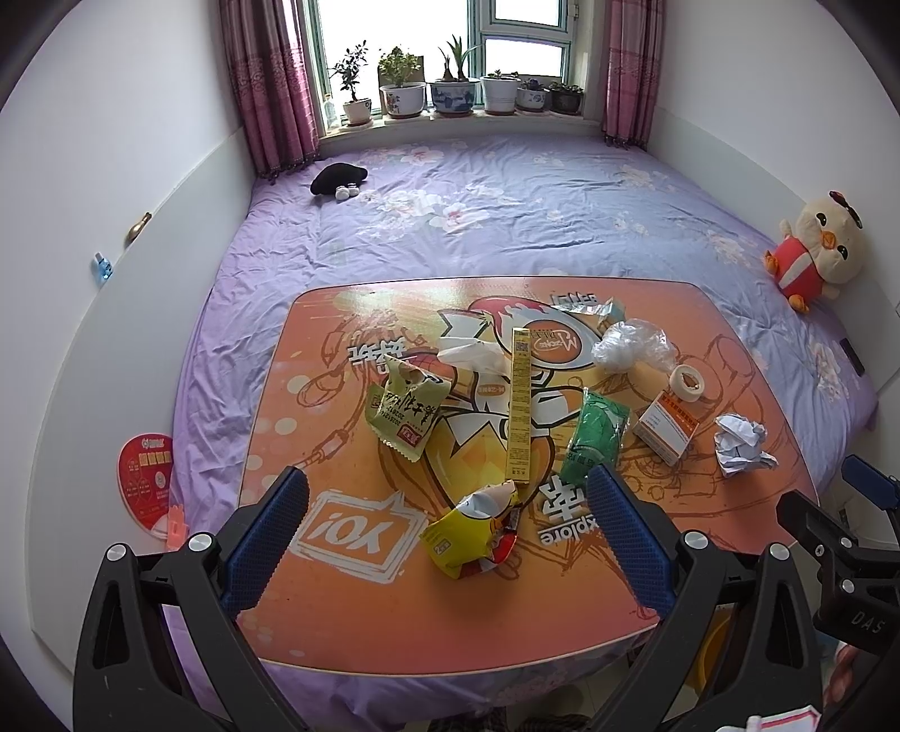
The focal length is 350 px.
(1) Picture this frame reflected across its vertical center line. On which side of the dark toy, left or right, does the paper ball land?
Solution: left
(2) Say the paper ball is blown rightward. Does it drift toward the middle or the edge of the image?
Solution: the edge
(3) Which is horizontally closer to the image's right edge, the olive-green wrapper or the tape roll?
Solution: the tape roll
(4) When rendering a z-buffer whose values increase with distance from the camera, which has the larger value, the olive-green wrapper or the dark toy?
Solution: the dark toy
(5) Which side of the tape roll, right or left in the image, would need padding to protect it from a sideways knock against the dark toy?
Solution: left
